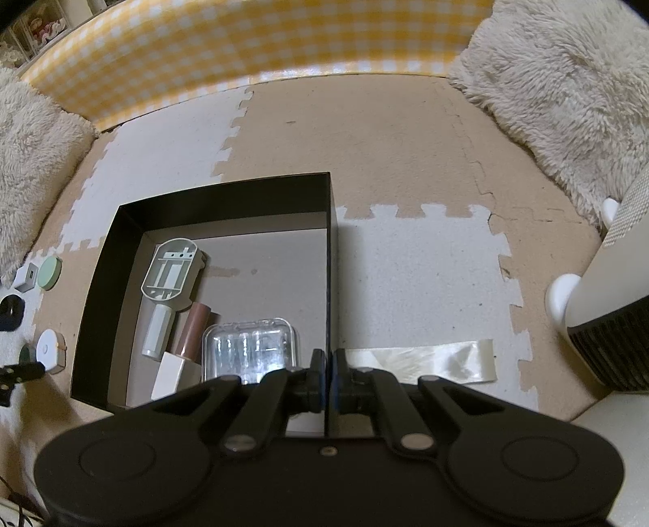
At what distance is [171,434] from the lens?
51 millimetres

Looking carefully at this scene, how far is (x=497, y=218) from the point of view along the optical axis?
0.847ft

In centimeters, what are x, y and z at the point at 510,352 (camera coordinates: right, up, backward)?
(14.3, -5.7, -20.5)

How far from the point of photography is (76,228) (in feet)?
1.064

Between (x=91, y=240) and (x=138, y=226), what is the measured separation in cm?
14.3

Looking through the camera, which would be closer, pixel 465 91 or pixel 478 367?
pixel 478 367

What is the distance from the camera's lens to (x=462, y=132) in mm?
315

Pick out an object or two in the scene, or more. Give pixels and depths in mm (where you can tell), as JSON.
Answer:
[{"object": "brown cylindrical tube", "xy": [191, 330], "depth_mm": 215}, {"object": "black open-topped cardboard box", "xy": [227, 195], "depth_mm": 225}, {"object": "clear plastic hinged case", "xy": [252, 349]}]

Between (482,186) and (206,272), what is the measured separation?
0.938 ft

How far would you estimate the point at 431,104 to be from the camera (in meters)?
0.345

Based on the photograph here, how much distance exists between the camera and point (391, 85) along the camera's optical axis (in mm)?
371

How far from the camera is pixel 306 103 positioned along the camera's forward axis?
0.364 metres

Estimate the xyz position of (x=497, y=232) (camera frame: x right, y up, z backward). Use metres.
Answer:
(0.156, 0.046, -0.252)

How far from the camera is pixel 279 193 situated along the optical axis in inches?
8.90

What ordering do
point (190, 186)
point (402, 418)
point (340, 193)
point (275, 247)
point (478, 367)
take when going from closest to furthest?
point (402, 418), point (478, 367), point (275, 247), point (340, 193), point (190, 186)

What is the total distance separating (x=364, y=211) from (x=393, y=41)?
1.003ft

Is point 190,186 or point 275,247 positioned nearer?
point 275,247

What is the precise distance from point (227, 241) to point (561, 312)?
30.6 cm
